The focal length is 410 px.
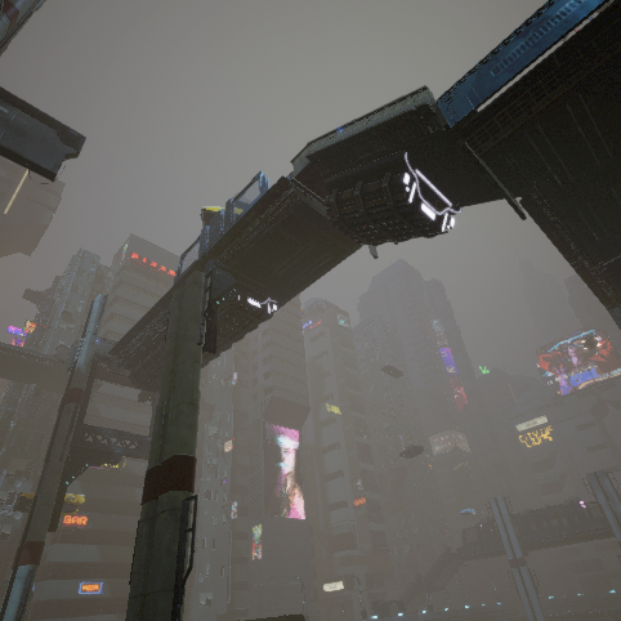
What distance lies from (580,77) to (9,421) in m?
55.9

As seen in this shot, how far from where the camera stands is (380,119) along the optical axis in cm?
1482

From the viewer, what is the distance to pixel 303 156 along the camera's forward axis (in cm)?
1815

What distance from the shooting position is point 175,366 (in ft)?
53.4

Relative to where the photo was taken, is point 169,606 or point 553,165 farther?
point 553,165

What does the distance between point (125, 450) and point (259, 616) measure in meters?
39.5

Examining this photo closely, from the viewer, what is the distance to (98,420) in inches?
1933

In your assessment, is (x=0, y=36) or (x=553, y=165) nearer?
(x=553, y=165)

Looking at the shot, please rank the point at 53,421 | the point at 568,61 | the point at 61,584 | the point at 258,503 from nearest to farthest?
1. the point at 568,61
2. the point at 61,584
3. the point at 53,421
4. the point at 258,503

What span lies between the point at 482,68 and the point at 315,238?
986cm

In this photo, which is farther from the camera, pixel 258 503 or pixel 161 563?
pixel 258 503

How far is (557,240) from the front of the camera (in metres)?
18.1

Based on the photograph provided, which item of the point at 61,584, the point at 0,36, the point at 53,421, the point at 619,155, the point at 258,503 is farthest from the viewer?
the point at 258,503

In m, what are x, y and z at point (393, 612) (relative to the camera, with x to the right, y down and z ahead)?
(13.80, 50.37, 68.90)

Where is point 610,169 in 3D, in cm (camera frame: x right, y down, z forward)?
(1032, -487, 1432)

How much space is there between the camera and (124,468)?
48251 mm

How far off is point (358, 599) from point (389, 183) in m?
77.7

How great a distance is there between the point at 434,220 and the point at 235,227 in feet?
30.9

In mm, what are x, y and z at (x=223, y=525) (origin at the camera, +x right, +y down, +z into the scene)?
(-12023, 29533, 56667)

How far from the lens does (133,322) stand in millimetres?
59211

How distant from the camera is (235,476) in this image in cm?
6345

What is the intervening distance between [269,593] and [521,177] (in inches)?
2365

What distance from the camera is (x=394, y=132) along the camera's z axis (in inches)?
547
